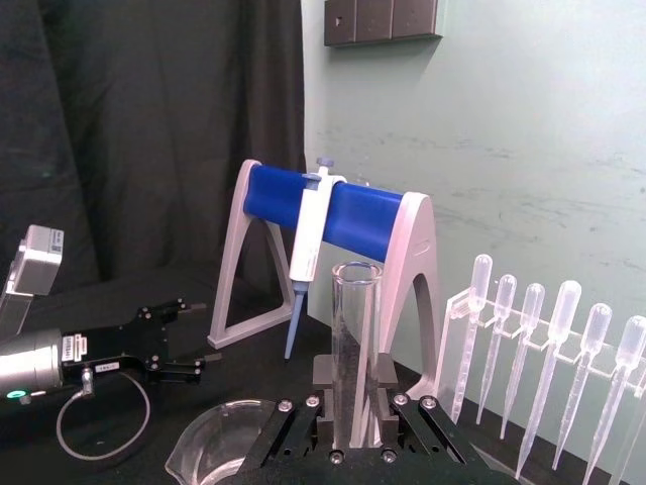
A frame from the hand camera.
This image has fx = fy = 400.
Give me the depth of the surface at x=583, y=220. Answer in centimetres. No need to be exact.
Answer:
63cm.
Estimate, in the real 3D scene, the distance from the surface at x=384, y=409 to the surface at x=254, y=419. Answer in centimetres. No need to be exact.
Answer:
It's about 24cm.
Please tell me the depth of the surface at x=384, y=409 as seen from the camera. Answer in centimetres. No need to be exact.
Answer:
It's roughly 13cm from the lens.
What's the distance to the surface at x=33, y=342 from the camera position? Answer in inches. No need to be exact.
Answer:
Depth: 14in.
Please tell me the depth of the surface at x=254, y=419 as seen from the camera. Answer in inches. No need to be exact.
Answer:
About 13in from the camera.
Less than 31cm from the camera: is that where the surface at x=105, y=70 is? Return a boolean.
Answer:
False
